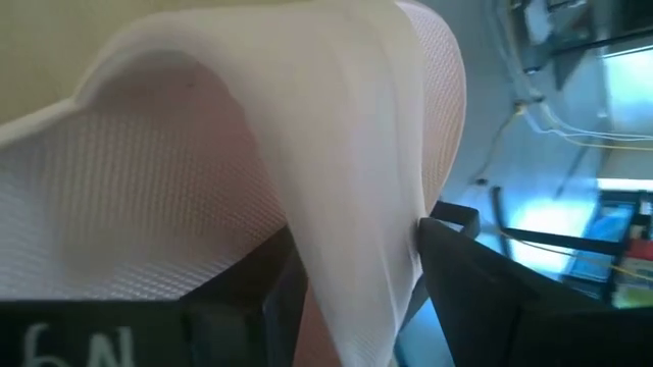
Operator: Checking: how far is point (624, 101) from my camera right now, in feet? Roughly is fine. Spell it out.
Robot: eleven feet
Operator: distance from camera to point (548, 18), in feet? Roughly is fine. Spell it out.
Robot: eight feet
Operator: Estimate the camera's range to point (601, 28). Answer in feet. Roughly is fine. Spell it out.
Robot: nine feet
Operator: Let me know the depth of point (566, 79). Answer in feet. Roughly is fine. Spell it out.
Robot: ten feet
Operator: Which is farther out, point (512, 71) or point (572, 316)?
Robot: point (512, 71)
Operator: Depth of point (610, 44) from the viewer, in feet? Roughly is fine. Spell it out.
Robot: eight feet
